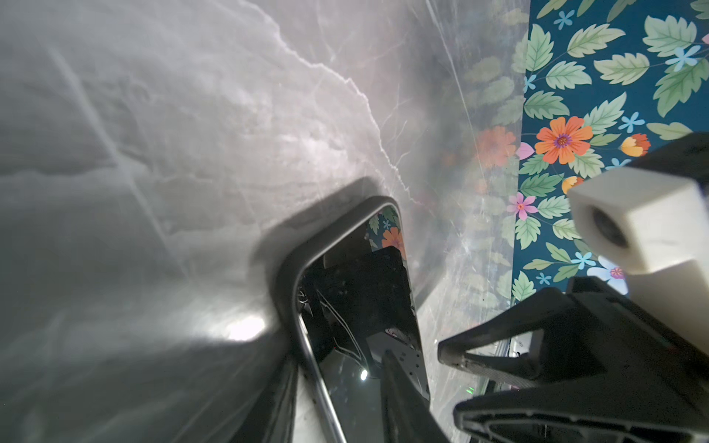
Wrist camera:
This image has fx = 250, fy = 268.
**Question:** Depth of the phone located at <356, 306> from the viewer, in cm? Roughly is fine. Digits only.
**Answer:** 11

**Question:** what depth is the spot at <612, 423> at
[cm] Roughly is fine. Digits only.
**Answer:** 10

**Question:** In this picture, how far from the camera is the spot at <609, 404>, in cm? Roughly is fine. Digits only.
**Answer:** 10

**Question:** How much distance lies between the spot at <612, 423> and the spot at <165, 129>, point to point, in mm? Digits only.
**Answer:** 180

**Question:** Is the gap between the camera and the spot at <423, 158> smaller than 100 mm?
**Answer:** No

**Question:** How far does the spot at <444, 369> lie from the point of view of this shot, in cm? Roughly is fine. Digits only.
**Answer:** 25

